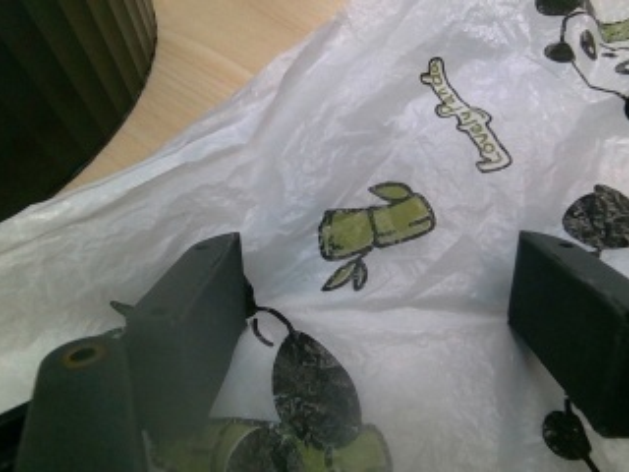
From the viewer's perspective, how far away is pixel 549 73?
5.61 inches

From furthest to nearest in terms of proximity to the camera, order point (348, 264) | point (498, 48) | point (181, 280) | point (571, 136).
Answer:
1. point (498, 48)
2. point (571, 136)
3. point (348, 264)
4. point (181, 280)

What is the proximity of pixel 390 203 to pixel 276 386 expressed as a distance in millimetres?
55

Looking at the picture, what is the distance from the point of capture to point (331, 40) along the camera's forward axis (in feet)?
0.50

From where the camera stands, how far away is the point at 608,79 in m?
0.14

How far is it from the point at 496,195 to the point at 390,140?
35 mm

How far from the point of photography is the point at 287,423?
3.45 inches

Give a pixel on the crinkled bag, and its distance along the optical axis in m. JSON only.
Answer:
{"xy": [417, 126], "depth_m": 0.130}

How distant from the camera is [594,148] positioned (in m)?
0.13

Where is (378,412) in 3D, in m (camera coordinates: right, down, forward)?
(0.013, 0.036, 0.086)

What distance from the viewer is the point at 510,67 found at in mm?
144

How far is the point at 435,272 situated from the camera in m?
0.10

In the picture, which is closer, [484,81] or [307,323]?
[307,323]

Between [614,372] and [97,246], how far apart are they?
10.7 cm

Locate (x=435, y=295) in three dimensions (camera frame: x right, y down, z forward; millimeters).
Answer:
(28, 14, 96)

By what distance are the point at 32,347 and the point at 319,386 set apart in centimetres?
6.5

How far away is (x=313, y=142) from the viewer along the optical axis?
4.95 inches

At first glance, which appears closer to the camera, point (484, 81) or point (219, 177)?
point (219, 177)
